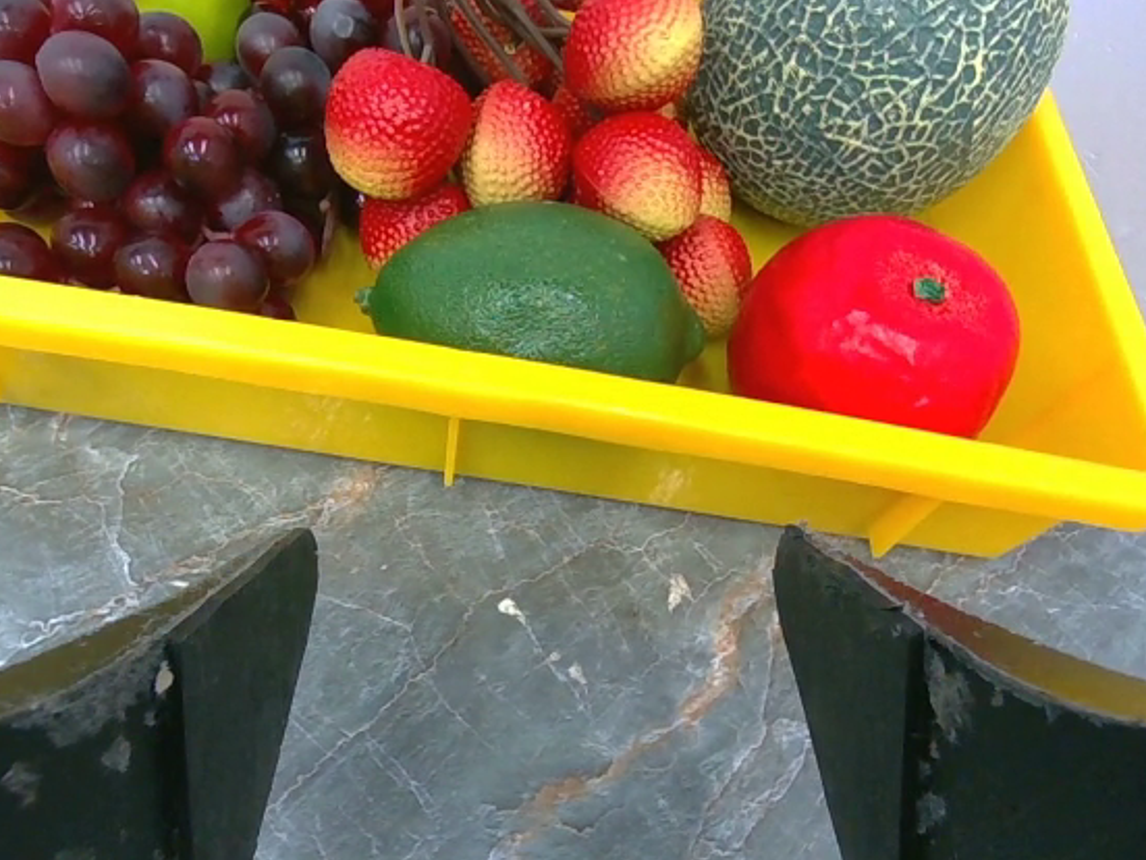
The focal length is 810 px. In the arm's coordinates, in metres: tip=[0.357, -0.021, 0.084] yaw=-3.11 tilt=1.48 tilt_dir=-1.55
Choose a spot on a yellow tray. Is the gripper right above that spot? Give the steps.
Yellow tray: pixel (1086, 441)
Going straight down, the gripper lands at: (504, 683)
Gap right in the picture ~ 0.156 m
Gap up in the picture ~ 0.057 m
Picture right, in the arm's axes = (cos(yaw), sin(yaw)) = (cos(-3.11), sin(-3.11)) = (-1.000, -0.032)
Picture up, in the arm's axes = (-sin(yaw), cos(yaw)) = (0.032, -1.000)
Move = gap right * picture right + gap up * picture up = 0.156 * (-1.000, -0.032) + 0.057 * (0.032, -1.000) = (-0.154, -0.062) m
Goal = tip + move = (0.357, -0.021) + (-0.154, -0.062) = (0.203, -0.083) m
Length of the move = sqrt((-0.154)**2 + (-0.062)**2) = 0.166 m
Lined up (within 0.02 m)? 0.166 >= 0.02, so no
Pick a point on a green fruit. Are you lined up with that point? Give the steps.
Green fruit: pixel (547, 281)
Going straight down, the gripper lands at: (504, 683)
Gap right in the picture ~ 0.002 m
Gap up in the picture ~ 0.078 m
Picture right, in the arm's axes = (cos(yaw), sin(yaw)) = (cos(-3.11), sin(-3.11)) = (-1.000, -0.032)
Picture up, in the arm's axes = (-sin(yaw), cos(yaw)) = (0.032, -1.000)
Move = gap right * picture right + gap up * picture up = 0.002 * (-1.000, -0.032) + 0.078 * (0.032, -1.000) = (0.000, -0.078) m
Goal = tip + move = (0.357, -0.021) + (0.000, -0.078) = (0.357, -0.099) m
Length of the move = sqrt(0.000**2 + (-0.078)**2) = 0.078 m
Lined up (within 0.02 m)? 0.078 >= 0.02, so no
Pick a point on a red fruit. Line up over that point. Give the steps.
Red fruit: pixel (879, 318)
Going straight down, the gripper lands at: (504, 683)
Gap right in the picture ~ 0.085 m
Gap up in the picture ~ 0.071 m
Picture right, in the arm's axes = (cos(yaw), sin(yaw)) = (cos(-3.11), sin(-3.11)) = (-1.000, -0.032)
Picture up, in the arm's axes = (-sin(yaw), cos(yaw)) = (0.032, -1.000)
Move = gap right * picture right + gap up * picture up = 0.085 * (-1.000, -0.032) + 0.071 * (0.032, -1.000) = (-0.083, -0.074) m
Goal = tip + move = (0.357, -0.021) + (-0.083, -0.074) = (0.274, -0.095) m
Length of the move = sqrt((-0.083)**2 + (-0.074)**2) = 0.111 m
Lined up to begin with (within 0.02 m)? 0.111 >= 0.02, so no
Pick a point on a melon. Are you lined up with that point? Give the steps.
Melon: pixel (864, 79)
Going straight down, the gripper lands at: (504, 683)
Gap right in the picture ~ 0.092 m
Gap up in the picture ~ 0.147 m
Picture right, in the arm's axes = (cos(yaw), sin(yaw)) = (cos(-3.11), sin(-3.11)) = (-1.000, -0.032)
Picture up, in the arm's axes = (-sin(yaw), cos(yaw)) = (0.032, -1.000)
Move = gap right * picture right + gap up * picture up = 0.092 * (-1.000, -0.032) + 0.147 * (0.032, -1.000) = (-0.087, -0.150) m
Goal = tip + move = (0.357, -0.021) + (-0.087, -0.150) = (0.270, -0.171) m
Length of the move = sqrt((-0.087)**2 + (-0.150)**2) = 0.173 m
Lined up (within 0.02 m)? 0.173 >= 0.02, so no
